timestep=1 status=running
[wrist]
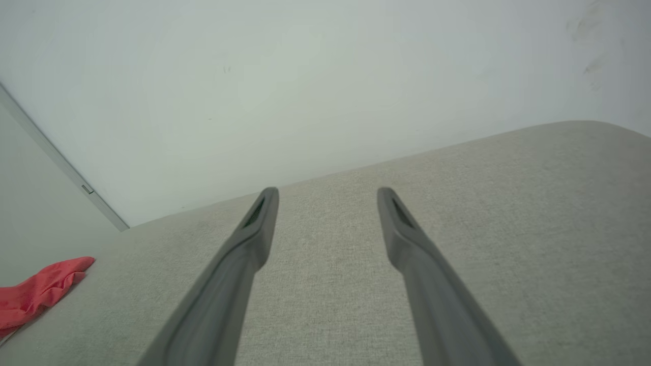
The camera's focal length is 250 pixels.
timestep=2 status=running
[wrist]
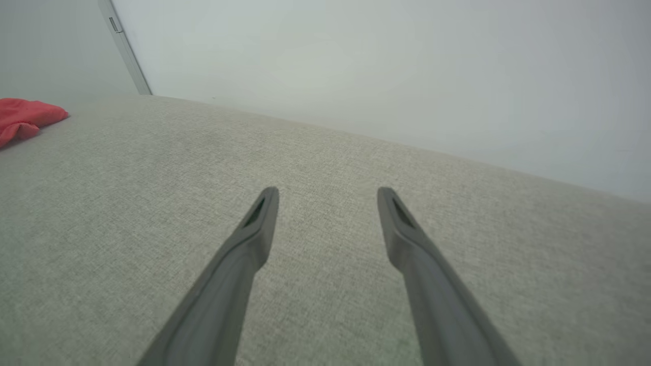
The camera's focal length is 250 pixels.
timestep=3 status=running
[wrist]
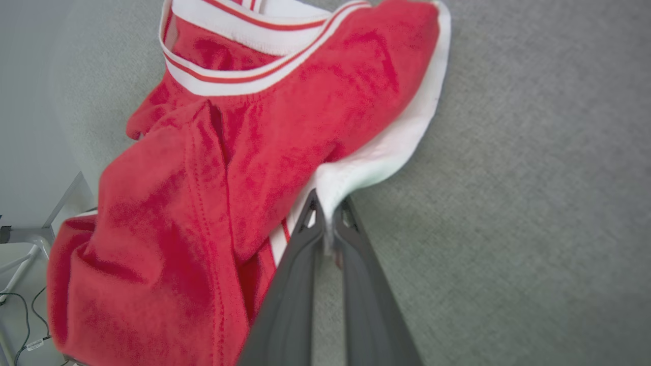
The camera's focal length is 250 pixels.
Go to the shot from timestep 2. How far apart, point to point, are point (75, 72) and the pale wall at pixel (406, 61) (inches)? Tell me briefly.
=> Around 30.0 inches, point to point.
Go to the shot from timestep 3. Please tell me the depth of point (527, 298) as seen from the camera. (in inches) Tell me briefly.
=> Roughly 4.0 inches from the viewpoint.
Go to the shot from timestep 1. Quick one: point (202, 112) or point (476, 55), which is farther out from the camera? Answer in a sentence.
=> Point (202, 112) is the farther one.
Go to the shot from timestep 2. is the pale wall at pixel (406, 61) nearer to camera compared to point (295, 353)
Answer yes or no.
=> no
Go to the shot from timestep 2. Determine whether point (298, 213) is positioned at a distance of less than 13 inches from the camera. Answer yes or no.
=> yes
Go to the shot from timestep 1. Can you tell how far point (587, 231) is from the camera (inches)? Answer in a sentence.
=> The camera is 8.4 inches from point (587, 231).
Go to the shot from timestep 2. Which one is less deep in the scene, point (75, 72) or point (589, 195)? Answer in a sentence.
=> Point (589, 195) is closer.
